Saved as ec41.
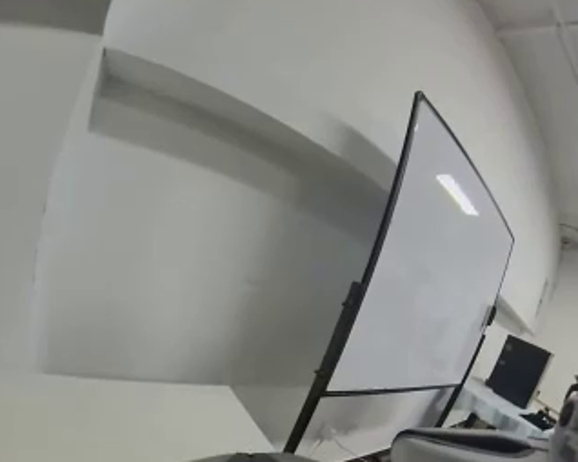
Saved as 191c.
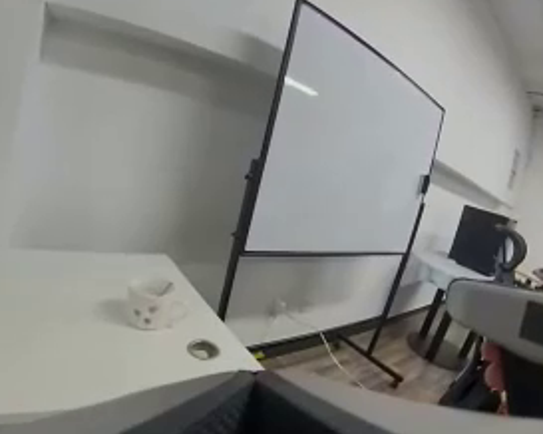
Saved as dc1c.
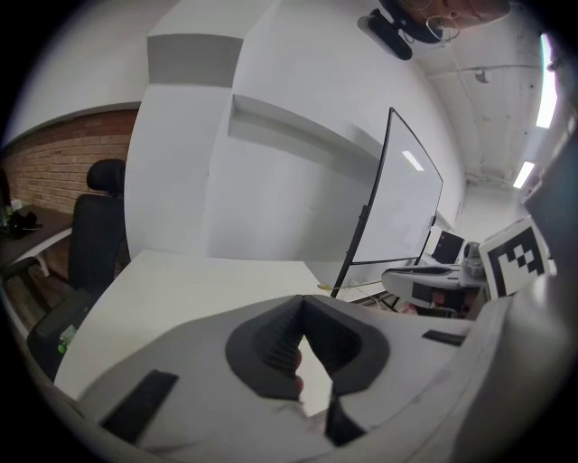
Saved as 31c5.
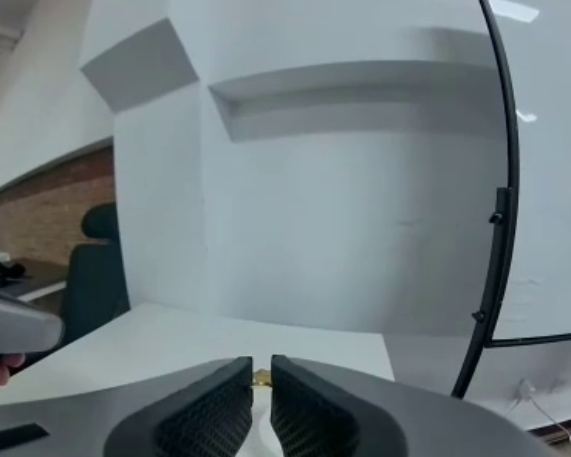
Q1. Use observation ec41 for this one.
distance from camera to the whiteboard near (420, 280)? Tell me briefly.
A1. Its depth is about 86.4 cm.

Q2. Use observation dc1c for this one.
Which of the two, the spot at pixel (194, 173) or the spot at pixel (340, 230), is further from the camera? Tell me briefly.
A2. The spot at pixel (340, 230) sits farther back.

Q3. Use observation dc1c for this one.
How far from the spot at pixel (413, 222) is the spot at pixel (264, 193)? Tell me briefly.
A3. Somewhere around 112.1 cm.

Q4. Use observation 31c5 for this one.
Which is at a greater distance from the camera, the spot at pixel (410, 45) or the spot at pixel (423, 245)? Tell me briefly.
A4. The more distant is the spot at pixel (423, 245).

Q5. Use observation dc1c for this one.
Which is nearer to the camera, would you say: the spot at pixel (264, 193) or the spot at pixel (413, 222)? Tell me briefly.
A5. The spot at pixel (264, 193) is closer to the camera.

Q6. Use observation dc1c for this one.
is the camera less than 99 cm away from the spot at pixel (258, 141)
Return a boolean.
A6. true

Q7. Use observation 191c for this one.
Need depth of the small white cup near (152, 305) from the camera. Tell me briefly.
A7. The depth is 54.5 cm.

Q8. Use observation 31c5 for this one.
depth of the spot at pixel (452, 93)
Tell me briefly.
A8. The camera is 61.4 cm from the spot at pixel (452, 93).

